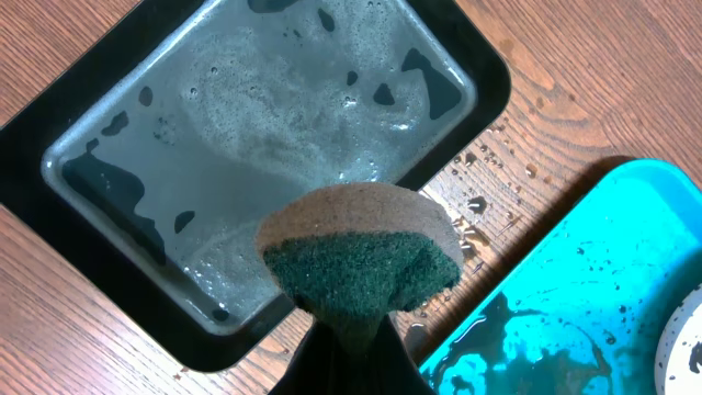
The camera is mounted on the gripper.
Does the camera see pixel (x=35, y=334) from a shorter distance than the black tray near (x=66, y=241)?
No.
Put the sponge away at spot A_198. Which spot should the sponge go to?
A_198
Is the sponge near (x=362, y=263) located more distant from the camera compared to pixel (x=87, y=270)?
No.
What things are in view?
A sponge, a black tray, a blue tray, part of a white round object, gripper fingers and a wooden surface
Depth comparison between pixel (x=30, y=106) and pixel (x=41, y=272): which is farther?
Pixel (x=41, y=272).
the depth at pixel (x=518, y=169)? No need to be exact.
267 mm.
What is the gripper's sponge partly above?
The black tray
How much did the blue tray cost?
I can't tell the blue tray's price from the photo.
